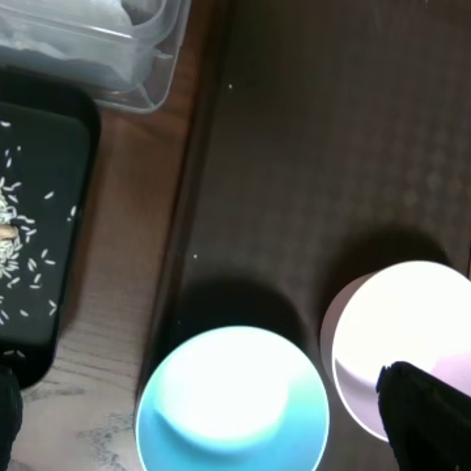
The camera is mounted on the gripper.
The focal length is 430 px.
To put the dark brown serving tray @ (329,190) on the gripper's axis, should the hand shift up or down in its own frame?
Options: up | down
down
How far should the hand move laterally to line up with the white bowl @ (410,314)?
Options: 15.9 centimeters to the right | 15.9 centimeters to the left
15.9 centimeters to the right
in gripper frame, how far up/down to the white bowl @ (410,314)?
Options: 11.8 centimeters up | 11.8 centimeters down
11.8 centimeters down
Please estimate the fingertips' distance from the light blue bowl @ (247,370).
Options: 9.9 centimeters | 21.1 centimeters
21.1 centimeters
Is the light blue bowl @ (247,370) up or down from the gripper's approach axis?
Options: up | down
down
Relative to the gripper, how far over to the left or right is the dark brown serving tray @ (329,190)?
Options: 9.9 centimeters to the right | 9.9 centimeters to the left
9.9 centimeters to the right
